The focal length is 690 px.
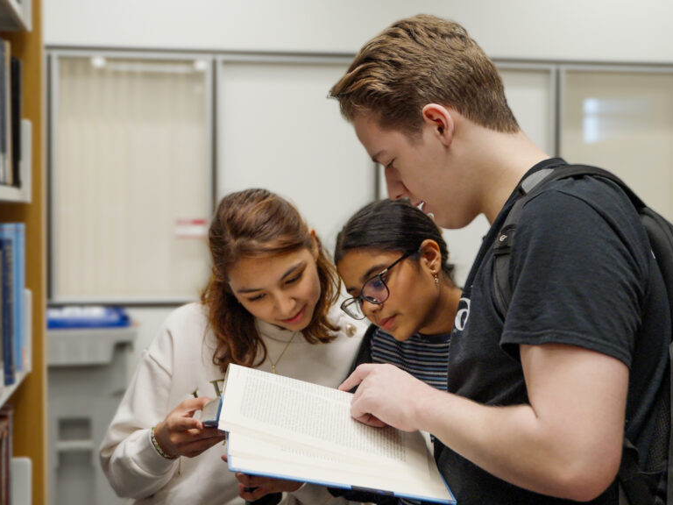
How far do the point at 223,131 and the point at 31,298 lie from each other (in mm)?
1838

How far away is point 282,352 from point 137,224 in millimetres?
2048

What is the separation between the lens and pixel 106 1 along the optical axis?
3.31 metres

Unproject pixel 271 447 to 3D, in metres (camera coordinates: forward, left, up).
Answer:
(0.86, 0.08, -0.24)

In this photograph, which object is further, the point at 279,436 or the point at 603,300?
the point at 279,436

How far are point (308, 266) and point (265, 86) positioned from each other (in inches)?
83.8

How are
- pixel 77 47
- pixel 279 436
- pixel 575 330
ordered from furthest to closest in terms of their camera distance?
pixel 77 47 → pixel 279 436 → pixel 575 330

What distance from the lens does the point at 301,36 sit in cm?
341

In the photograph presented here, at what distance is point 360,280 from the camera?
145 cm

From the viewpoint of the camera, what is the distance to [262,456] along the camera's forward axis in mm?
822

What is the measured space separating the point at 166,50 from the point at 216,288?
213cm

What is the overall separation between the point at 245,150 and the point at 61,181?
2.91ft

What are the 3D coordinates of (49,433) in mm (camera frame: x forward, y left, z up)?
(3043, 1252, -790)

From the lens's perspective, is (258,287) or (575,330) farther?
(258,287)

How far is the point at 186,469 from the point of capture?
4.82 feet

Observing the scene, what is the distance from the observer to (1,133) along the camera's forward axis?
4.76 ft

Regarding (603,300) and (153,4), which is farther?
(153,4)

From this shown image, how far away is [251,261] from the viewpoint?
4.68 feet

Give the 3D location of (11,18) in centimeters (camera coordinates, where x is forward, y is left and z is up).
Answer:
(161, 75, 54)

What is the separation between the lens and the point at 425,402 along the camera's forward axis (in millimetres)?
821

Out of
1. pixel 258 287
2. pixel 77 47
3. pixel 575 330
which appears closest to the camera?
pixel 575 330

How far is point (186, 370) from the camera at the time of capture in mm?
1489

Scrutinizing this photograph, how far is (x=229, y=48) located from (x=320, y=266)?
2.10m
